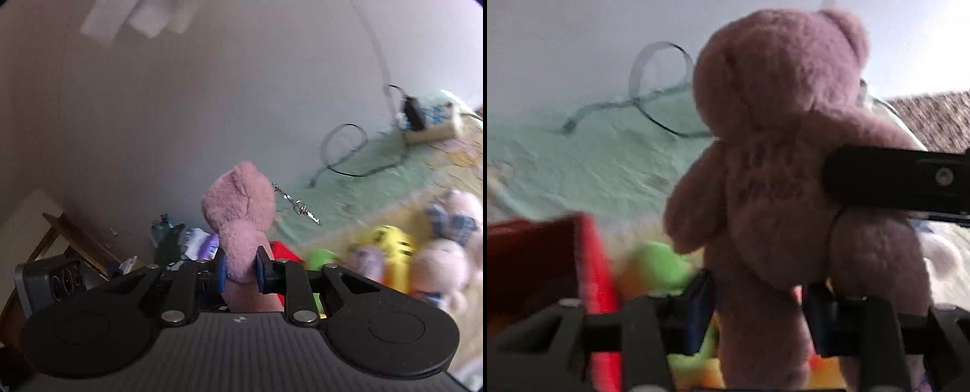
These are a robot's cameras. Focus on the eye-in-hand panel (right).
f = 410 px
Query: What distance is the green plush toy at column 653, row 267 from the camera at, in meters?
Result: approximately 0.329m
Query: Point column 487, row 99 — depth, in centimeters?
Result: approximately 59.3cm
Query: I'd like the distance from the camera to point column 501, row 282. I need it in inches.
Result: approximately 12.5in
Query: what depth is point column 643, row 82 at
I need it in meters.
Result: approximately 0.666m
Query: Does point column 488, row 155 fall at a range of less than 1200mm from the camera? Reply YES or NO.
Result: YES
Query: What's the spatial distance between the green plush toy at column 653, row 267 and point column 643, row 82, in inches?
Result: approximately 16.9in
